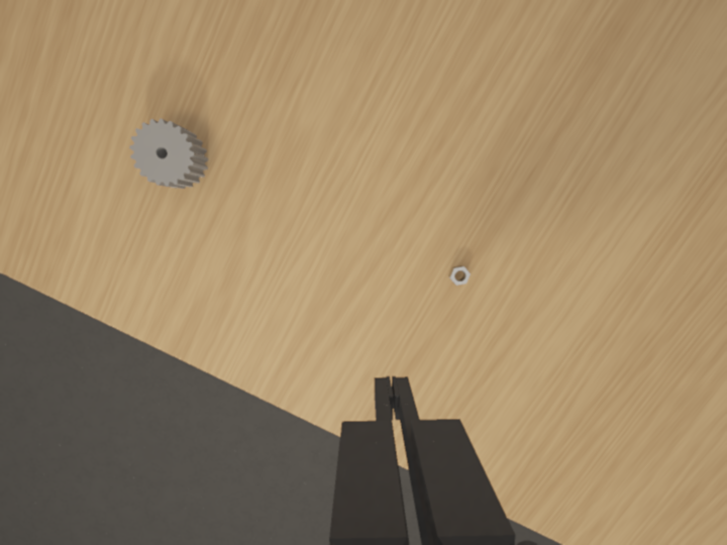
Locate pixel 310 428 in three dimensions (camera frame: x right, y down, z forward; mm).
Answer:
(-227, 669, 1279)

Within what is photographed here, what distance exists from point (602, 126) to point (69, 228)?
1.285 feet

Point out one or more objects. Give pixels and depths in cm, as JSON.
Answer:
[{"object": "gear", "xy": [179, 158], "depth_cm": 19.4}, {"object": "nut", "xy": [462, 279], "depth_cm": 22.4}]

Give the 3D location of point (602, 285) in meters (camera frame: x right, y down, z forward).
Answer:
(0.183, 0.010, 0.229)

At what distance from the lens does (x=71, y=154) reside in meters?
0.212

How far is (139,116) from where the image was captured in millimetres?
207

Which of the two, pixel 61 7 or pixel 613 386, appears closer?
pixel 61 7

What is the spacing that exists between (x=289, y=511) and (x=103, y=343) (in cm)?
108.1

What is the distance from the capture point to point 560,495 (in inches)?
10.34

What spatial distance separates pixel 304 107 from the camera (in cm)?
20.6

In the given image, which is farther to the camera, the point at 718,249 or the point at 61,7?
the point at 718,249

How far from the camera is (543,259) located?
225 millimetres

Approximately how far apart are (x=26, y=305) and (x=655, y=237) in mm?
1831

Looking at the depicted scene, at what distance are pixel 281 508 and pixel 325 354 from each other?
5.040ft

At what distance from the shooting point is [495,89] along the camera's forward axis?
0.204 m

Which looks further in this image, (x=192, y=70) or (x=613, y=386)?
(x=613, y=386)

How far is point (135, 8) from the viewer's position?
0.196 metres

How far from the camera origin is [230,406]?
1260mm
